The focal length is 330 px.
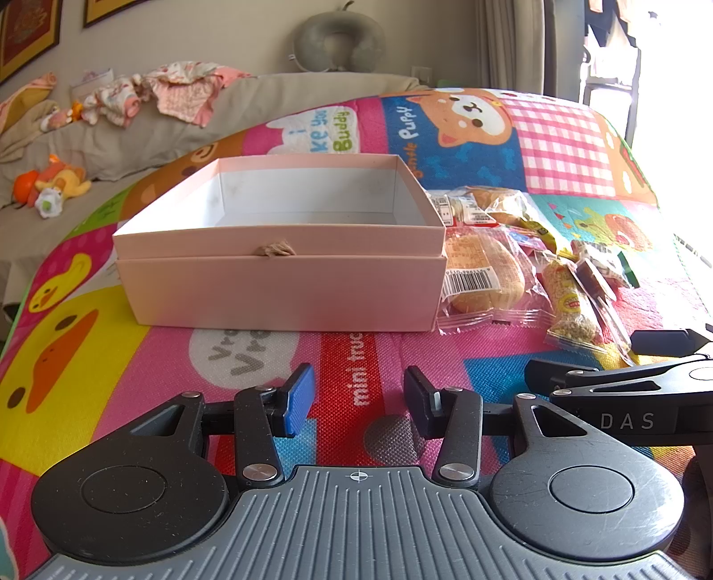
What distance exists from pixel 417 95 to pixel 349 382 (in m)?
0.47

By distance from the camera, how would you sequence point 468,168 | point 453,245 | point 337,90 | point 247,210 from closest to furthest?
point 453,245
point 247,210
point 468,168
point 337,90

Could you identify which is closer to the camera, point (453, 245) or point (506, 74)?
point (453, 245)

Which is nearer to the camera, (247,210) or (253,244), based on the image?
(253,244)

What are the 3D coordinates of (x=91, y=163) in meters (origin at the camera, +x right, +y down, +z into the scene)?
(-1.075, -0.527, 0.932)

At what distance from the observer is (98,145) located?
0.91 meters

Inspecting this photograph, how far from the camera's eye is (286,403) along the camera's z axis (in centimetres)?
10.4

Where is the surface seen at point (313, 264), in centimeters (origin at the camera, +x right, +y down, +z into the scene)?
(-2.4, -1.5, 17.0)

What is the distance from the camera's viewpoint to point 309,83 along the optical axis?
91.4 cm

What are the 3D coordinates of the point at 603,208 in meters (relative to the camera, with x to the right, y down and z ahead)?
(0.377, -0.133, 0.401)

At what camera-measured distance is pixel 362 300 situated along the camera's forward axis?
18.3 centimetres

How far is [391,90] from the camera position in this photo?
921 millimetres

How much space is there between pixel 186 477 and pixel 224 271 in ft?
0.44

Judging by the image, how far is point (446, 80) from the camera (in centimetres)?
93.9

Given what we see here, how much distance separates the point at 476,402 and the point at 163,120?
125.3cm

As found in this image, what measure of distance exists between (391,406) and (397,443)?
0.84 inches

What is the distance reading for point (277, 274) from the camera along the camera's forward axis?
0.568 feet

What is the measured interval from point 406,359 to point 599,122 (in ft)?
1.96

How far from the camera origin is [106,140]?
90.5 centimetres

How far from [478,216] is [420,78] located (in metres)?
1.09

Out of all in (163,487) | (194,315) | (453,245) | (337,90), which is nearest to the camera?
(163,487)

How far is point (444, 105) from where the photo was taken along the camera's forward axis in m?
0.43

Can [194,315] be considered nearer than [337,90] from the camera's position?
Yes
